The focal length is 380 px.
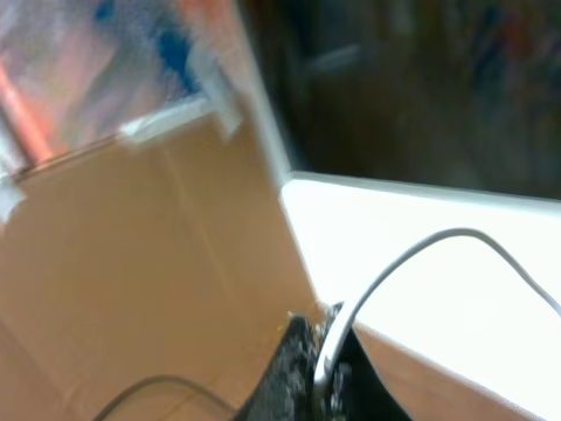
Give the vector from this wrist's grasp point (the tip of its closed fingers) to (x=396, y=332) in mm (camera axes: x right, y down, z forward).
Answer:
(254, 239, 737)

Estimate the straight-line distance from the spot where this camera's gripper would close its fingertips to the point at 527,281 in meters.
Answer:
0.53

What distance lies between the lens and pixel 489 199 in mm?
524

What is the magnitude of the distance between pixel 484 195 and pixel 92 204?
27.18 inches

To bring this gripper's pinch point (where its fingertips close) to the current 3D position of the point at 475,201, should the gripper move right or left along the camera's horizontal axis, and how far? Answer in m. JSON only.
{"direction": "right", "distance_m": 0.279}

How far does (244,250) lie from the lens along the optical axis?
0.93 metres

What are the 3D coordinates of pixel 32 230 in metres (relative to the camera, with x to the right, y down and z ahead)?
(-0.439, 0.036, 0.706)

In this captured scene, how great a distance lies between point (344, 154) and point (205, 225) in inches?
14.45

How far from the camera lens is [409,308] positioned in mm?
751

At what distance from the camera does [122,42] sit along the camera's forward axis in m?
0.74

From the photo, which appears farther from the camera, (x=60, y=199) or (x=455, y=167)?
(x=455, y=167)

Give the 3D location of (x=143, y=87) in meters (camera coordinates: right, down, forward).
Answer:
(-0.268, -0.243, 0.768)

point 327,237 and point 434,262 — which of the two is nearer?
point 434,262

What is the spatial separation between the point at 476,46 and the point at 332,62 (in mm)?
313

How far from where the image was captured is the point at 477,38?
75.1 centimetres

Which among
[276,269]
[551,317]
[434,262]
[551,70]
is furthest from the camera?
[276,269]

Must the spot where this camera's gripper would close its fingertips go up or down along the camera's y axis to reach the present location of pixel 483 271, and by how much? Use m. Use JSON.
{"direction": "down", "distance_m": 0.059}

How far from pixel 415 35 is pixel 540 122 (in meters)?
0.32

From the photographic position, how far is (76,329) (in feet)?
2.51

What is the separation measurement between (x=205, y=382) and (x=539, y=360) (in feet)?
2.34

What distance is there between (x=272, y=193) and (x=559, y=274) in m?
0.64

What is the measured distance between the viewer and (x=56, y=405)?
0.77 metres

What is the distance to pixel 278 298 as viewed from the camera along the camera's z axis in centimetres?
100.8

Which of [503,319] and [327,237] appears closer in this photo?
[503,319]

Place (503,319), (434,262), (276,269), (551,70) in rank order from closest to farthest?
(503,319)
(434,262)
(551,70)
(276,269)

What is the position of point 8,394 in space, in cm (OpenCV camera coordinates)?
(-48.9, 33.3, 72.4)

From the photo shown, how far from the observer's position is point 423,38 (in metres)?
0.79
